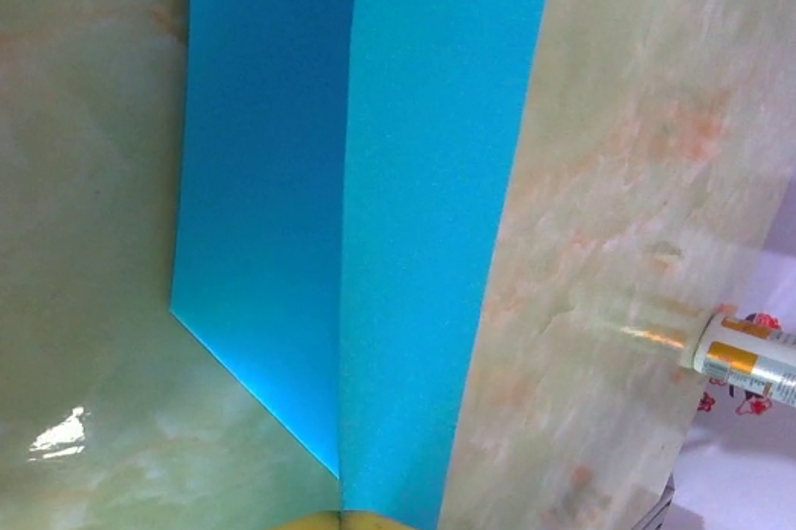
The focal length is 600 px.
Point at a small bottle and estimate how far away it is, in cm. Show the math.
Location: (770, 363)
Endpoints: (753, 392), (771, 330)
Size in pixels = √((771 − 753)² + (392 − 330)²) = 65 px
Actual size ≈ 4.8 cm
Distance = focal length × actual size ÷ size in pixels = 600 × 4.8 ÷ 65 = 44.3 cm
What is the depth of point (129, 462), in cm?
10.8
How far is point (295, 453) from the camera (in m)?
0.143
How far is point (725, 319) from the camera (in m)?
0.465
